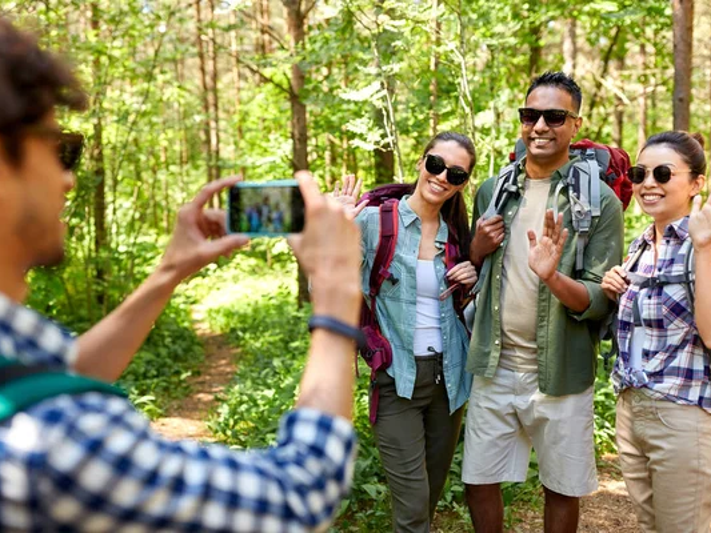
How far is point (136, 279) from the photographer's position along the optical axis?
1073 centimetres

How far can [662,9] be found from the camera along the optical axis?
8392mm

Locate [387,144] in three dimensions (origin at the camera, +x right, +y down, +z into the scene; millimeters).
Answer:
(427, -1628, 9565)

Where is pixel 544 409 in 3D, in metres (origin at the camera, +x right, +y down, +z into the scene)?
(0.95, 0.72, 3.62)

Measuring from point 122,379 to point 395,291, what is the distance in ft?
19.3

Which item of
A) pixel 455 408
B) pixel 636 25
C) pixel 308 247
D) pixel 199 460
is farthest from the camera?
pixel 636 25

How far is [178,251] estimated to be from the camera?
1621mm

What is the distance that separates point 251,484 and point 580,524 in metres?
4.46

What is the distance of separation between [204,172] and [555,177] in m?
20.5

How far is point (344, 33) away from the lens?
25.1 ft

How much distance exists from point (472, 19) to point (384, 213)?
13.1 feet

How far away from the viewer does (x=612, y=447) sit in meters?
5.90

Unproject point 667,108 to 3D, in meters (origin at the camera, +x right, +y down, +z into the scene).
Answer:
(10.37, -5.25, 23.86)

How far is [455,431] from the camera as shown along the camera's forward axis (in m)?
3.88

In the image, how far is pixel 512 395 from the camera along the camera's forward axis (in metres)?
3.70

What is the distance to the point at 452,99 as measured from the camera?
821 centimetres

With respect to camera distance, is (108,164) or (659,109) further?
(659,109)

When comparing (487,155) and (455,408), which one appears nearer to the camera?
(455,408)

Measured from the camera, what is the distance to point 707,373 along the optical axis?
122 inches

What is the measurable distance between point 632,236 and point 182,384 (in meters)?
7.11

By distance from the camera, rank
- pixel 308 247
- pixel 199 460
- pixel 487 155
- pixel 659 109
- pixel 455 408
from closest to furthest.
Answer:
pixel 199 460 → pixel 308 247 → pixel 455 408 → pixel 487 155 → pixel 659 109

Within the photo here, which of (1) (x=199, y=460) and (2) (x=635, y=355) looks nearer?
(1) (x=199, y=460)

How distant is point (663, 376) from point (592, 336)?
0.54 m
